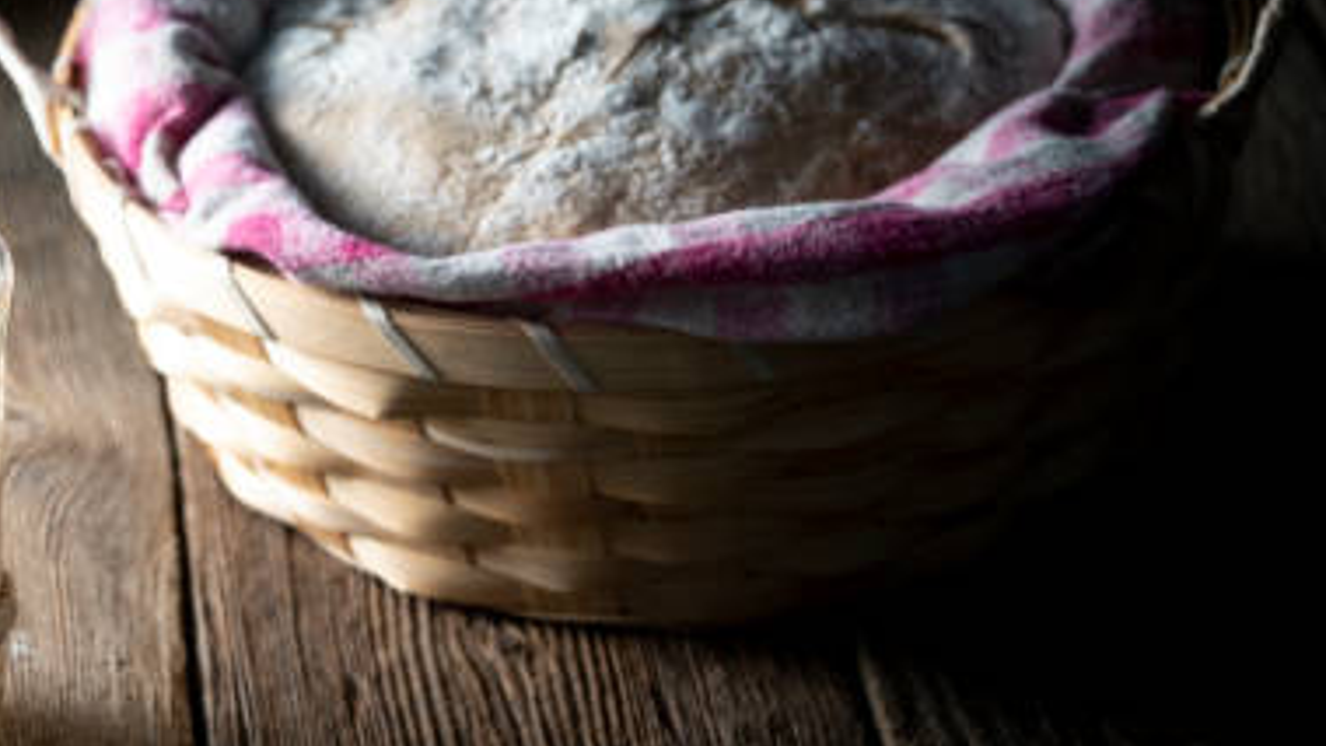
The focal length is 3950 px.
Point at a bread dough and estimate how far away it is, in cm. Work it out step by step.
Position in the image: (638, 57)
Edges: (253, 92), (1058, 15)
Span in the image = √((1058 − 253)² + (92 − 15)²) = 809 px
Physical span ≈ 18.4 cm
Distance = focal length × physical span ÷ span in the image = 3950 × 18.4 ÷ 809 = 89.8 cm
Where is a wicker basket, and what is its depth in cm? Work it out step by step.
Position in the image: (652, 411)
Edges: (148, 358), (1156, 380)
Span in the image = √((1156 − 148)² + (380 − 358)²) = 1008 px
Physical span ≈ 21.8 cm
Distance = focal length × physical span ÷ span in the image = 3950 × 21.8 ÷ 1008 = 85.4 cm
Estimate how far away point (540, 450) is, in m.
0.84
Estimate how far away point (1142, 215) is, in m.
0.85
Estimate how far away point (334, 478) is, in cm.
88.2
